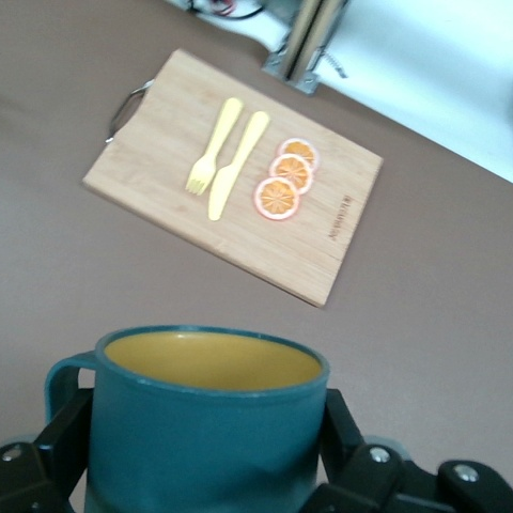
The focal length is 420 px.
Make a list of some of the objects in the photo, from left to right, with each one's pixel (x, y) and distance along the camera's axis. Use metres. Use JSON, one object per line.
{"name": "rectangular wooden cutting board", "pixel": [144, 169], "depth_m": 0.511}
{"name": "yellow fork", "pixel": [202, 173], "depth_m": 0.518}
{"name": "yellow knife", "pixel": [224, 180], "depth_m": 0.522}
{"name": "orange slice", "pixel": [276, 198], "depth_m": 0.525}
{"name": "orange slice", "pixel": [294, 168], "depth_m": 0.541}
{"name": "orange slice", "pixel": [302, 148], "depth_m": 0.557}

